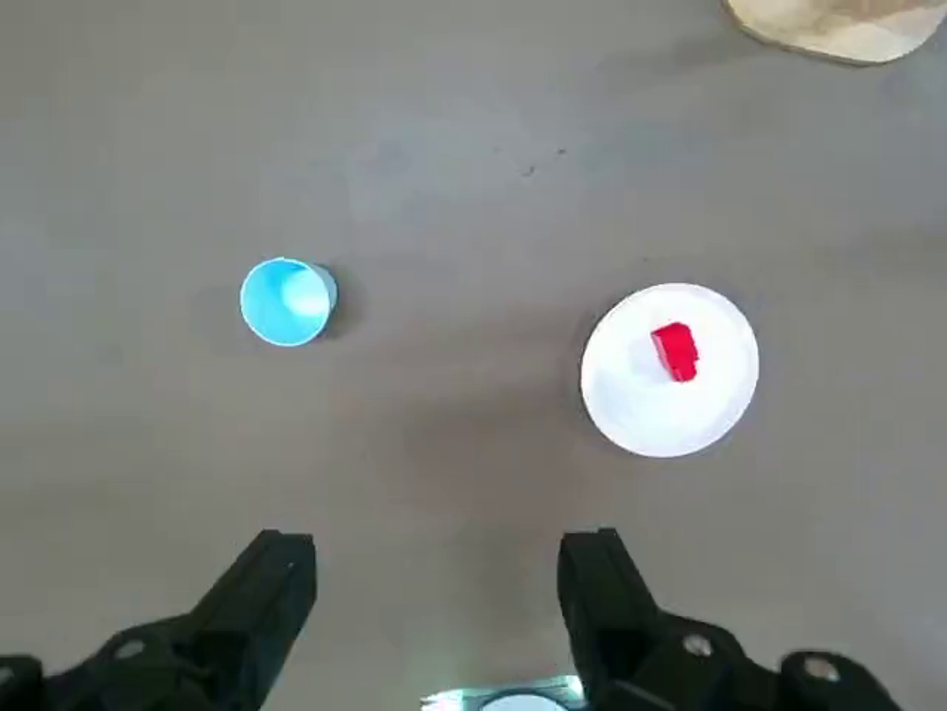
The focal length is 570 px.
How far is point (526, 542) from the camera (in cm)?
64.9
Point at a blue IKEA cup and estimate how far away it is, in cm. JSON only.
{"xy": [287, 295], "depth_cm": 55.8}
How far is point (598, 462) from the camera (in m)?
0.627
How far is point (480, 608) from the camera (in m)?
0.668
